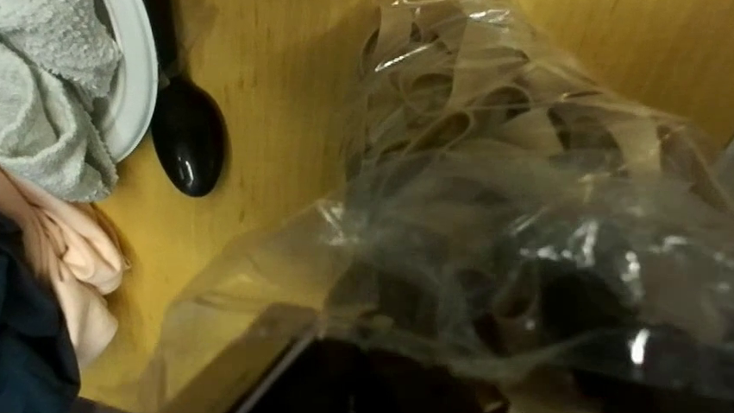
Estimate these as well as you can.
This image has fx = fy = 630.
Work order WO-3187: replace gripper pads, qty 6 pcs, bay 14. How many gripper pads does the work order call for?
6 pcs
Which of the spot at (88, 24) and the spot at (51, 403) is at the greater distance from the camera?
The spot at (51, 403).
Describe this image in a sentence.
A close, slightly blurry view of a yellowish wood surface with crinkled clear plastic over looped strips on the right, and a black spoon, a white dish and some cloths on the left.
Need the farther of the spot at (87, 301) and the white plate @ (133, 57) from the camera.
The spot at (87, 301).
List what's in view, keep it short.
Black spoon, white plate, cloths, clear plastic, wood surface
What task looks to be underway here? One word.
Unclear
